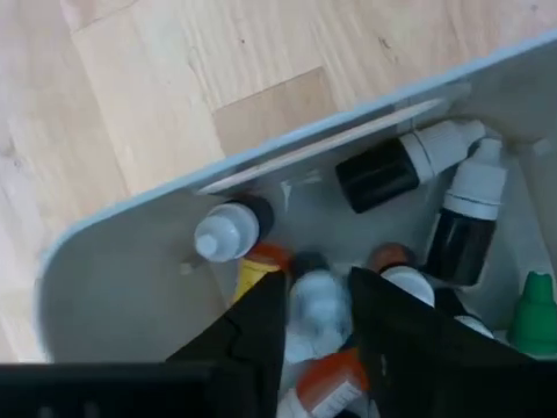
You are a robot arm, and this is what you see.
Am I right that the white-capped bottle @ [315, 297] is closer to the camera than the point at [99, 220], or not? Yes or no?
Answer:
no
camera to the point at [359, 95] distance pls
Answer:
135mm
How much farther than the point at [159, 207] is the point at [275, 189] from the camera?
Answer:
62mm
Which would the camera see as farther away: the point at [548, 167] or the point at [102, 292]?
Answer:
the point at [548, 167]
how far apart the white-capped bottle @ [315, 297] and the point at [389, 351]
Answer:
26mm
